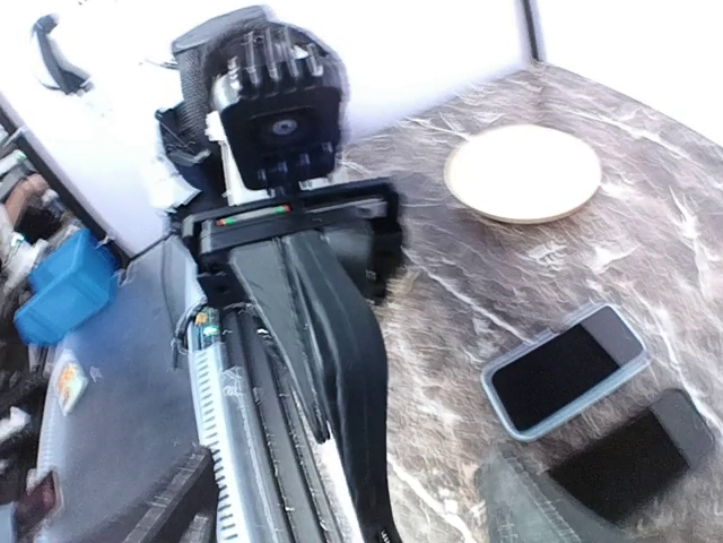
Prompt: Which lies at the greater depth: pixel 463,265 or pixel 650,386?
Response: pixel 463,265

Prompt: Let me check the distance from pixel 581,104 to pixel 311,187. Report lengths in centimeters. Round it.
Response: 62 cm

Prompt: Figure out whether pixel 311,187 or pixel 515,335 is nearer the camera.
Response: pixel 311,187

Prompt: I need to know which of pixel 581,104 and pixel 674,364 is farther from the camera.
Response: pixel 581,104

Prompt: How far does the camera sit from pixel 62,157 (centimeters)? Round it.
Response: 56 cm

